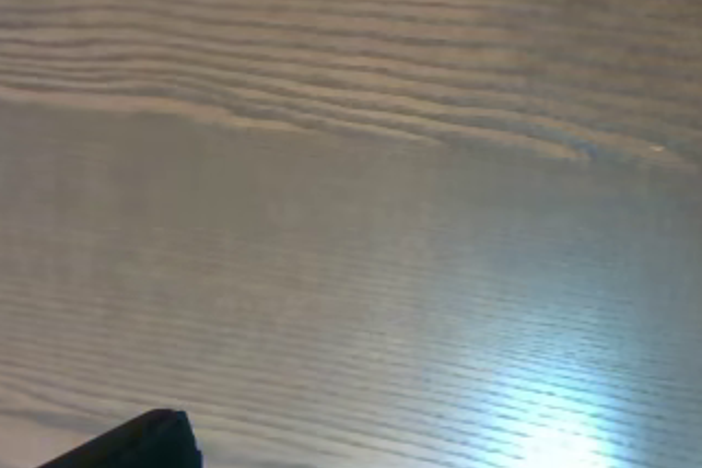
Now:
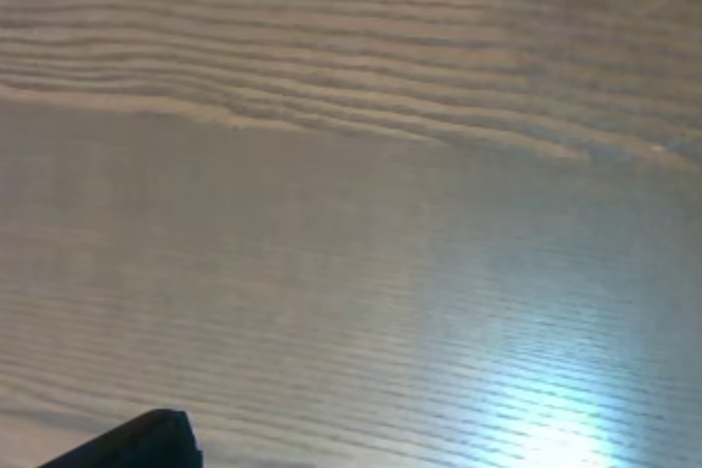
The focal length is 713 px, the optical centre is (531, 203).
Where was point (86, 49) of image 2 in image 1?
[85, 49]
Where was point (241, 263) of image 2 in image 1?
[240, 264]
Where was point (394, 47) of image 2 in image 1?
[393, 47]
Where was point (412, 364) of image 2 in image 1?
[411, 364]
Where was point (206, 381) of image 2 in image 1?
[205, 382]
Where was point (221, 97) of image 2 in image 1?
[220, 97]
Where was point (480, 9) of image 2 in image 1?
[479, 9]
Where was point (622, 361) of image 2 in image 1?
[621, 362]
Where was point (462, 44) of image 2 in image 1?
[461, 44]
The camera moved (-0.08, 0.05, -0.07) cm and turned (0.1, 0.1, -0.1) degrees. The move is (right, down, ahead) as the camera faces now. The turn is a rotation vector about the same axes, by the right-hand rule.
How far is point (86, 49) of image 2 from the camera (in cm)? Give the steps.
Same point in image 1: (85, 49)
Lens distortion: small
Without the rotation = (85, 49) rotated by (-0.1, -0.1, 0.1) degrees = (84, 49)
Shift in x = 84 − 86 = -2 px, too small to triangulate
Depth by eye ≈ 40.9 cm
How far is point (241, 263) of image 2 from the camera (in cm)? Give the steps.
Same point in image 1: (240, 264)
Lens distortion: small
Without the rotation = (240, 264) rotated by (-0.1, -0.1, 0.1) degrees = (238, 265)
Shift in x = 238 − 241 = -3 px, too small to triangulate
Depth by eye ≈ 40.4 cm
